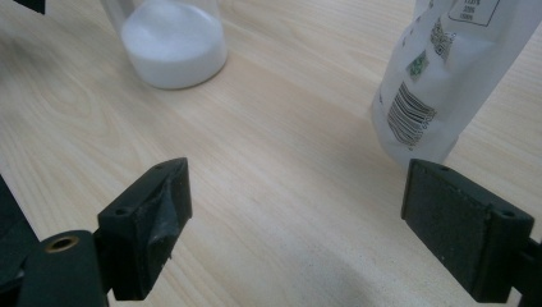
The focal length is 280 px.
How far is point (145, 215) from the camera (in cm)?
6.7
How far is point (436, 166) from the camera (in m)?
0.09
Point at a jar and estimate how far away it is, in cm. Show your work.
Location: (171, 41)
Opposite edges: (123, 44), (224, 44)
Size in pixels = 224 - 123 = 101 px
Real size ≈ 7.4 cm
Distance = focal length * real size / size in pixels = 280 * 7.4 / 101 = 20.5 cm
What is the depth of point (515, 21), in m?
0.09
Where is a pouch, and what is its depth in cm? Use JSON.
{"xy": [448, 77], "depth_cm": 12.0}
